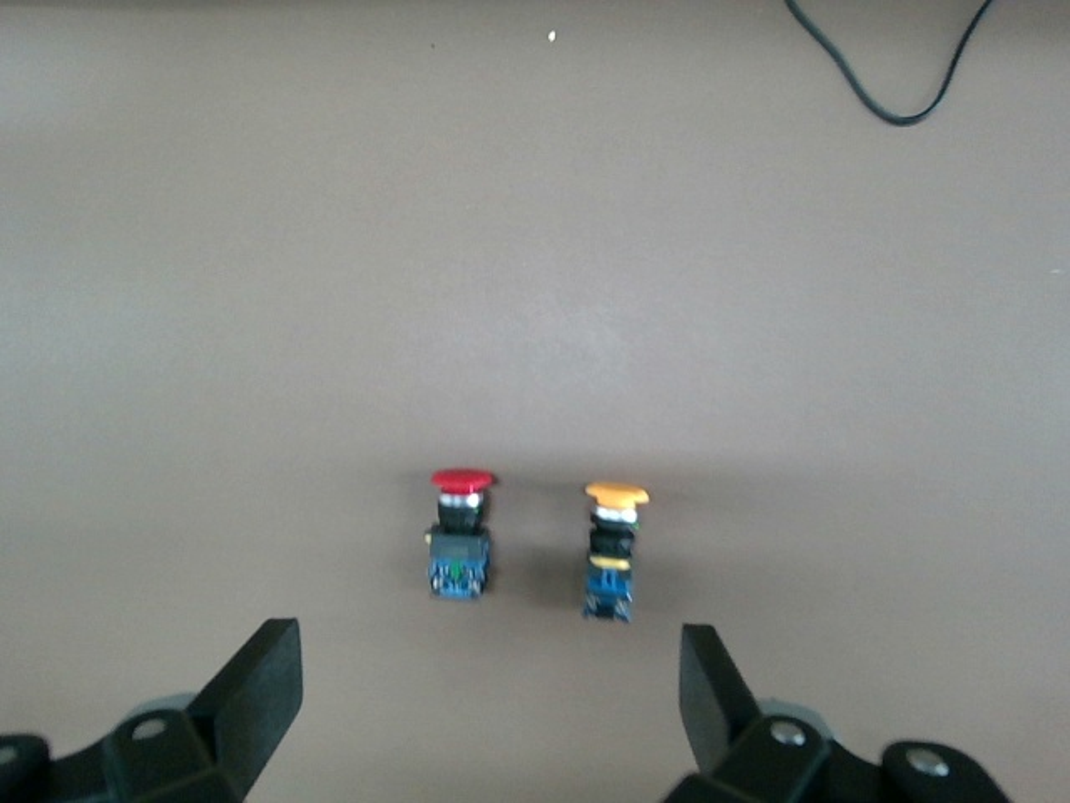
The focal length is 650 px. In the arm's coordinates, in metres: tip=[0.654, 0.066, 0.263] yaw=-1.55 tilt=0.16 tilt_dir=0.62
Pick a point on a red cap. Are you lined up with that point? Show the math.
Red cap: at (455, 480)
Spot straight below the gripper: (556, 502)
Gap right in the picture: about -0.061 m
Gap up in the picture: about 0.017 m
Picture right, in the arm's axes = (cos(yaw), sin(yaw)) = (cos(-1.55), sin(-1.55)) = (0.021, -1.000)
Picture up, in the arm's axes = (-sin(yaw), cos(yaw)) = (1.000, 0.021)
Move = gap right * picture right + gap up * picture up = -0.061 * (0.021, -1.000) + 0.017 * (1.000, 0.021) = (0.016, 0.061) m
New position = tip + move = (0.654, 0.066) + (0.016, 0.061) = (0.670, 0.127) m
Distance to move = sqrt(0.016^2 + 0.061^2) = 0.063 m
Lined up (within 0.02 m)? 0.063 >= 0.02, so no
